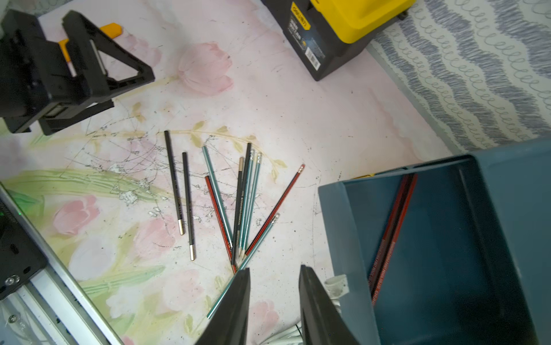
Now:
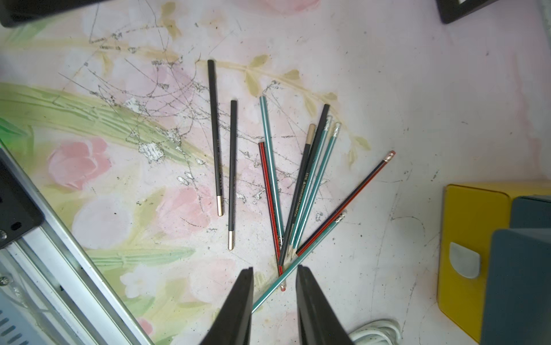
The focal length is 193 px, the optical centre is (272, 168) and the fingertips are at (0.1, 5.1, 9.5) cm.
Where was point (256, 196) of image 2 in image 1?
[208, 215]
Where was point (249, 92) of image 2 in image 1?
[194, 145]
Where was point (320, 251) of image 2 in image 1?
[265, 249]
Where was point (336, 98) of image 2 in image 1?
[255, 138]
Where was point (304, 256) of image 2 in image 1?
[252, 255]
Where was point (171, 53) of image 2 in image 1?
[140, 131]
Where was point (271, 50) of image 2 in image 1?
[206, 117]
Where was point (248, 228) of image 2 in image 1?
[205, 241]
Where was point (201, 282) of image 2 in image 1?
[172, 293]
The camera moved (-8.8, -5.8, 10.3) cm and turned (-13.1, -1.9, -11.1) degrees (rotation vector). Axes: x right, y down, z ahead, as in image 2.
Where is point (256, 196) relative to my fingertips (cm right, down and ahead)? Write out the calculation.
In image 1: (208, 215)
Lens distortion: small
Without the rotation = (208, 215) rotated by (13.1, 1.9, 11.1) degrees = (213, 158)
Parallax in x = 213 - 256 = -43 px
Pixels from centre = 213 - 272 = -59 px
Depth = (focal length × move right - pixels from centre × move ahead) / parallax = (193 × (-8.8) - (-59) × 10.3) / (-43) = (-1698.4 - (-607.7)) / (-43) = -1090.7 / (-43) = 25.4 cm
Right of the camera ≈ -2.2 cm
Down from the camera ≈ 3.4 cm
From the fingertips = (right, down, depth) - fingertips = (-2.2, 3.4, 25.4) - (0.1, 5.1, 9.5) = (-2.3, -1.7, 15.9) cm
Between the fingers? no
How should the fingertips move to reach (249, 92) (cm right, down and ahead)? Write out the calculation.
In image 1: (194, 145)
Lens distortion: small
Without the rotation = (194, 145) rotated by (13.1, 1.9, 11.1) degrees = (207, 84)
Parallax in x = 207 - 249 = -42 px
Pixels from centre = 207 - 272 = -65 px
Depth = (focal length × move right - pixels from centre × move ahead) / parallax = (193 × (-8.8) - (-65) × 10.3) / (-42) = (-1698.4 - (-669.5)) / (-42) = -1028.9 / (-42) = 24.5 cm
Right of the camera ≈ -2.9 cm
Down from the camera ≈ -9.0 cm
From the fingertips = (right, down, depth) - fingertips = (-2.9, -9.0, 24.5) - (0.1, 5.1, 9.5) = (-3.0, -14.1, 15.0) cm
Between the fingers? no
